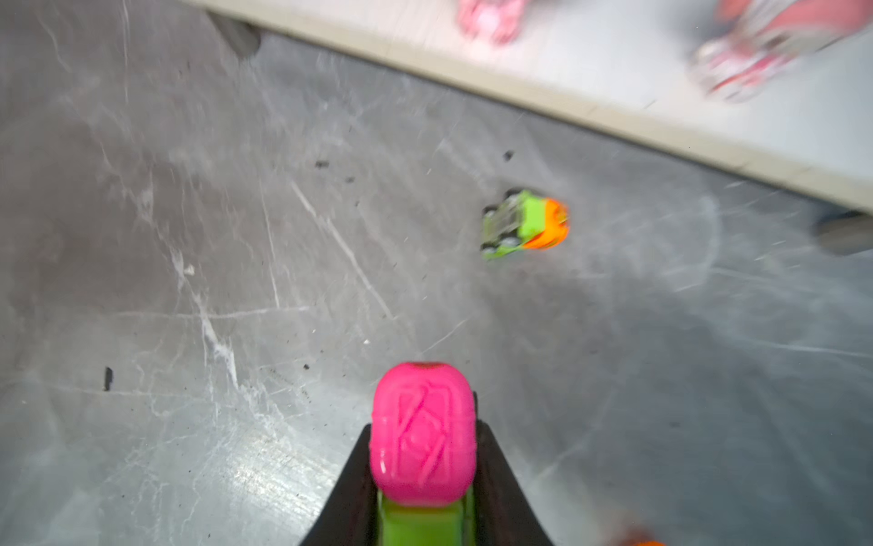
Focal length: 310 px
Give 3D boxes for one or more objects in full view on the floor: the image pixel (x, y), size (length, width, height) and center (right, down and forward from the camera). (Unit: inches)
1. green and orange toy car: [524, 219]; [1.8, 1.3, 1.7]; [2.1, -1.0, 7.6] in

